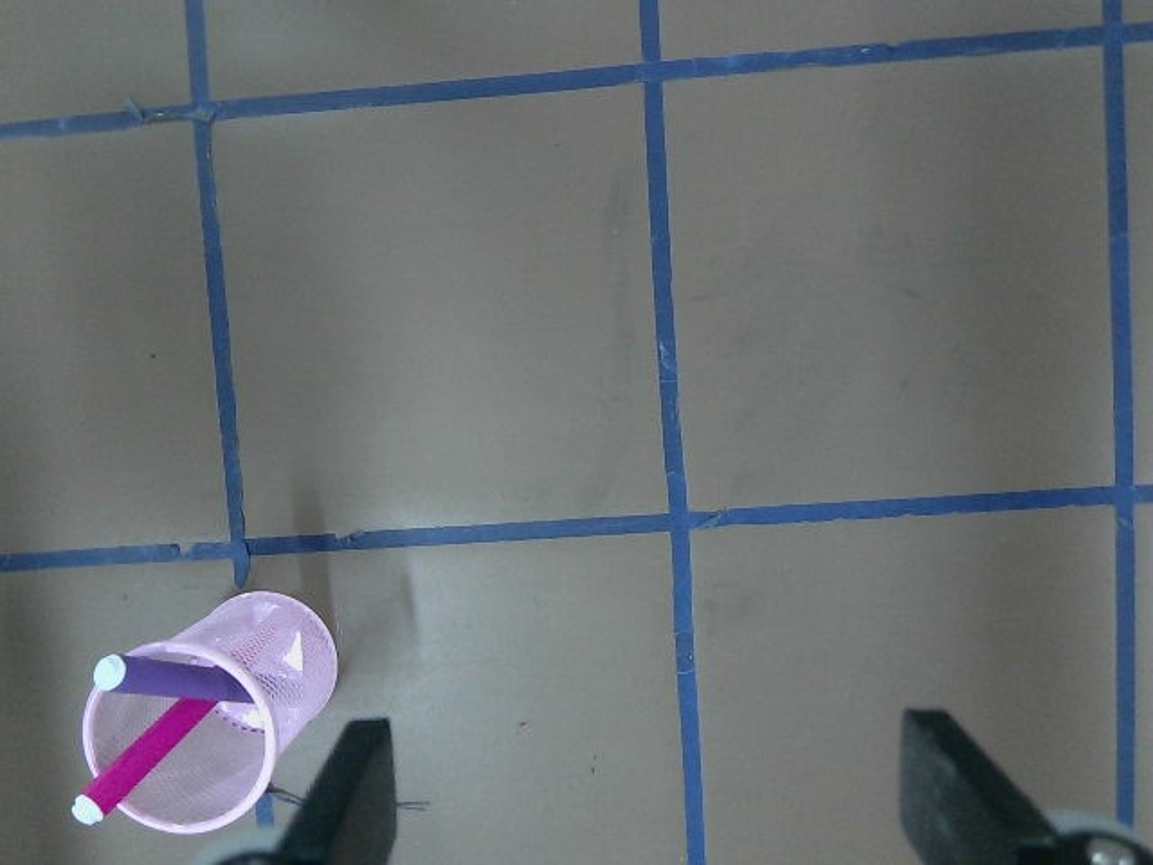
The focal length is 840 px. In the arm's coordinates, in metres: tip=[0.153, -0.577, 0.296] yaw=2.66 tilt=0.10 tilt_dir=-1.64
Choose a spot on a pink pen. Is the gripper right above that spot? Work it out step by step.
Pink pen: at (110, 788)
Going straight down, the gripper lands at: (629, 531)
Gap right in the image: about -0.222 m
Gap up in the image: about -0.090 m
Image right, in the arm's axes = (cos(yaw), sin(yaw)) = (cos(2.66), sin(2.66)) = (-0.886, 0.463)
Image up, in the arm's axes = (-sin(yaw), cos(yaw)) = (-0.463, -0.886)
Move = gap right * image right + gap up * image up = -0.222 * (-0.886, 0.463) + (-0.090) * (-0.463, -0.886) = (0.238, -0.023) m
Target = tip + move = (0.153, -0.577) + (0.238, -0.023) = (0.391, -0.600) m
Length of the move = sqrt(0.238^2 + (-0.023)^2) = 0.239 m
Lined up (within 0.02 m)? 0.239 >= 0.02, so no
